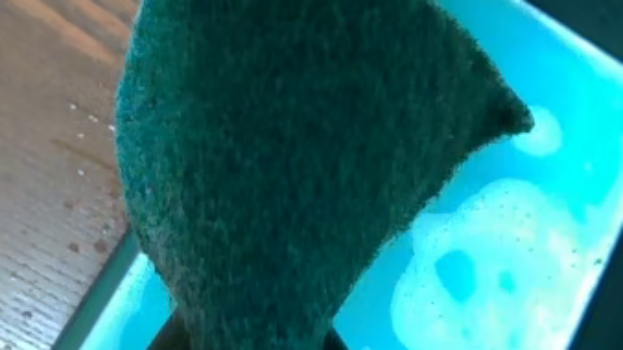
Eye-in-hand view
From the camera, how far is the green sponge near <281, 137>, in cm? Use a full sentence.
The estimated depth of the green sponge near <281, 137> from the camera is 7.3 cm.
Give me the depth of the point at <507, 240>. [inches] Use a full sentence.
Along the camera's viewing axis, the point at <507, 240> is 10.5 in out.
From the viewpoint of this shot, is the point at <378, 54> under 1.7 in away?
no
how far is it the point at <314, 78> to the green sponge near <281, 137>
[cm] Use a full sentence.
The actual distance between the point at <314, 78> and the green sponge near <281, 137> is close to 0.9 cm.
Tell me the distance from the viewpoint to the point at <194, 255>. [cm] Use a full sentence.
The camera sees the point at <194, 255> at a depth of 7.2 cm.
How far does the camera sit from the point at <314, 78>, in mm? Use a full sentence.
From the lens, the point at <314, 78> is about 75 mm away.
